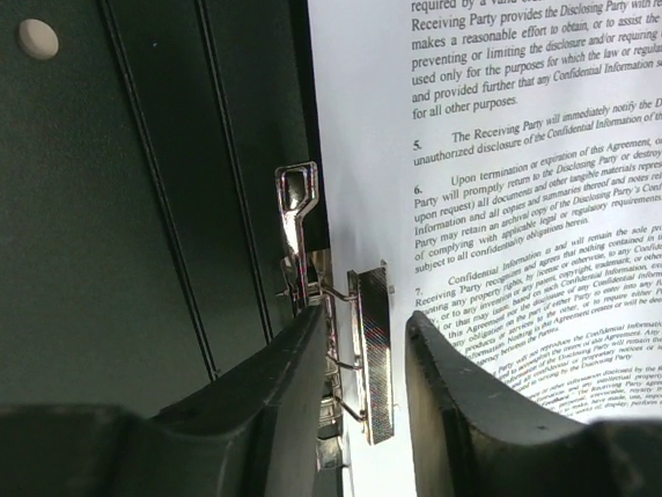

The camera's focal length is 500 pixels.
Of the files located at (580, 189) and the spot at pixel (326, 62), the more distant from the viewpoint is the files located at (580, 189).
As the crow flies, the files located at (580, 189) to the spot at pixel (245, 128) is 11.2 cm.
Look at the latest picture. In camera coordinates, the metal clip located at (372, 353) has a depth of 14.7 cm.
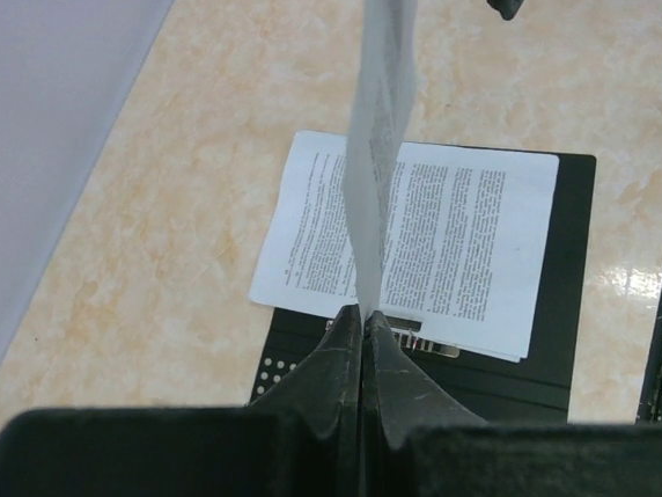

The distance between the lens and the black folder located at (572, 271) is 46.5 cm.
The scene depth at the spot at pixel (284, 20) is 68.7 cm.
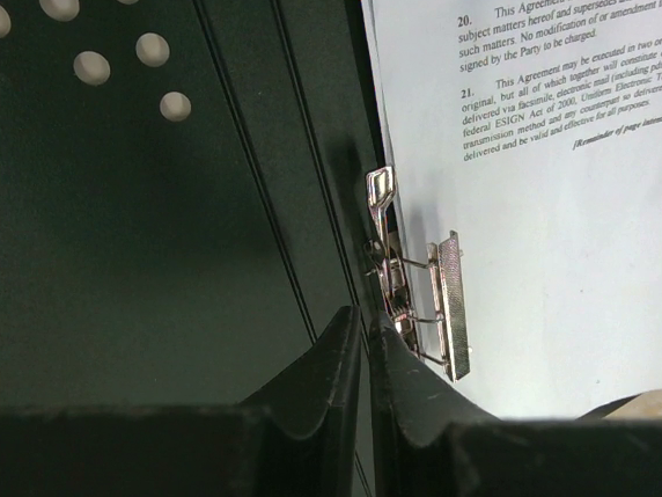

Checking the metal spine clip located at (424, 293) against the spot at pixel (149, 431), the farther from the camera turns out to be the metal spine clip located at (424, 293).
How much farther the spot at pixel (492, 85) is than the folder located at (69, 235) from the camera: 2.5 cm.
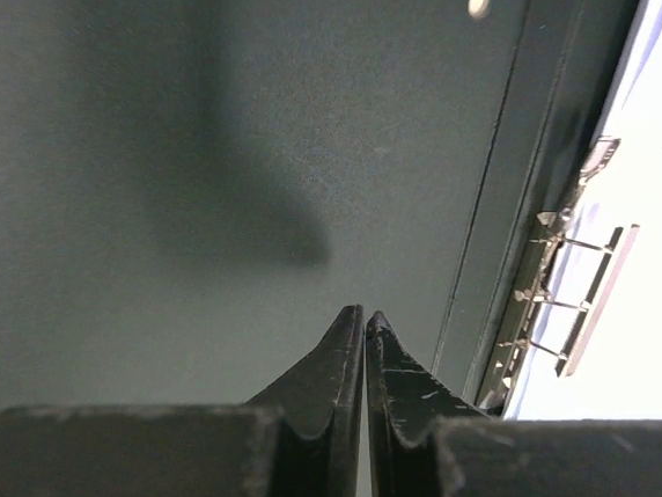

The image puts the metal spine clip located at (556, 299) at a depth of 19.0 cm.
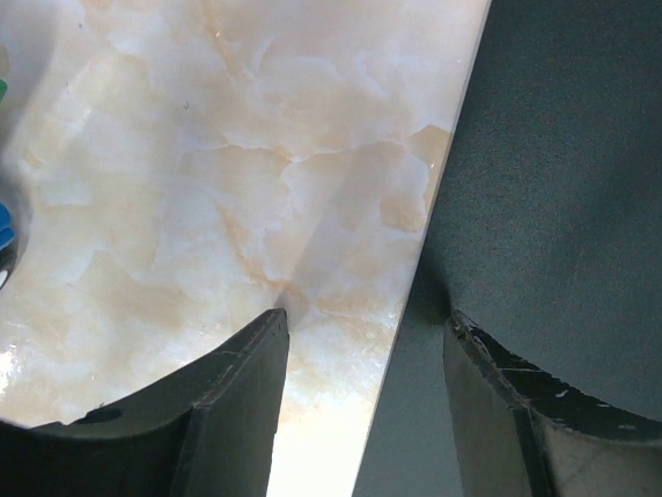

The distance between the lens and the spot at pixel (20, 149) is 13.1 cm.
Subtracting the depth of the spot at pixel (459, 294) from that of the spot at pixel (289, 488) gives 3.1 cm.
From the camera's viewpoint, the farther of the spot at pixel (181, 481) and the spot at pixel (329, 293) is the spot at pixel (329, 293).
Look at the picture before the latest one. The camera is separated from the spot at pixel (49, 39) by 11.8 cm.
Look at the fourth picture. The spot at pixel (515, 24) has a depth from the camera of 14.6 cm.
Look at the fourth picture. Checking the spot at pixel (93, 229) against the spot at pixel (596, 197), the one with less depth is the spot at pixel (93, 229).
